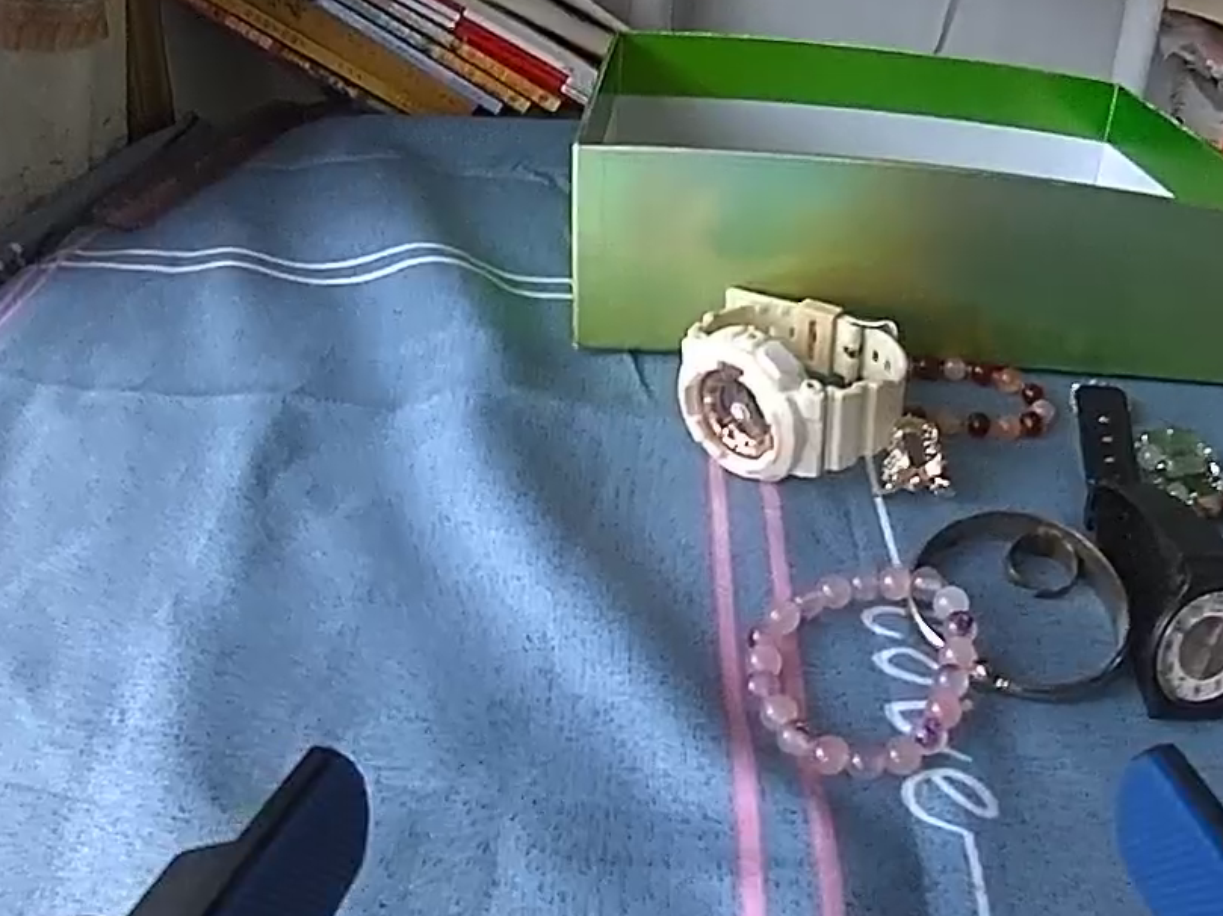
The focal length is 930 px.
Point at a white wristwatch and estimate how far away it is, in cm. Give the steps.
Location: (783, 386)
Opposite edges: (681, 373), (900, 409)
Apparent span = √((900 − 681)² + (409 − 373)²) = 222 px
Real span ≈ 6.0 cm
Depth = focal length × real span ÷ apparent span = 930 × 6.0 ÷ 222 = 25.1 cm
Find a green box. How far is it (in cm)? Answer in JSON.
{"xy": [1010, 215], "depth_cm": 28.4}
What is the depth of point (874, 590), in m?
0.224
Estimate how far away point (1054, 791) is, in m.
0.183
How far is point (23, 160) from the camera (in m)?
0.337
